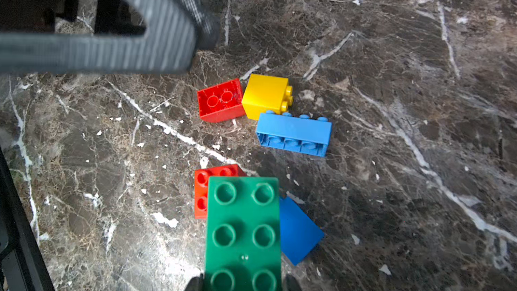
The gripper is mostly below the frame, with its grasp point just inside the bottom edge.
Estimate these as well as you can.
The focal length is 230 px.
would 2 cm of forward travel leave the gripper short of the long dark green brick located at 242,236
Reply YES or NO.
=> NO
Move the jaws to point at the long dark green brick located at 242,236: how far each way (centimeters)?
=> right 0, then up 2
